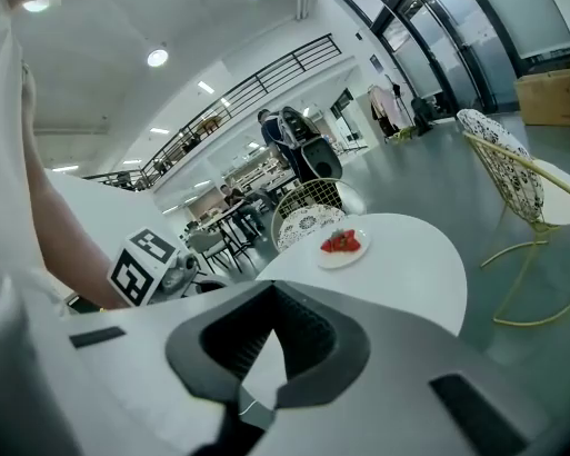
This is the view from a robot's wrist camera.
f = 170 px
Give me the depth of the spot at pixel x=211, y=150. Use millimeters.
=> 4325 mm
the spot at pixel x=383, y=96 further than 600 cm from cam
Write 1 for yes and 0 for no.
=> 0
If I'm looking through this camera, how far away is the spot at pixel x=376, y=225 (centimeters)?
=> 39.1 cm
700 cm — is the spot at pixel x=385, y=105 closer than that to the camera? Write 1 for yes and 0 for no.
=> 1
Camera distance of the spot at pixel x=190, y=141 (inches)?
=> 170.5 in
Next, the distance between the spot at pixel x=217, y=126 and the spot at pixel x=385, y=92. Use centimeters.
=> 463.3 cm
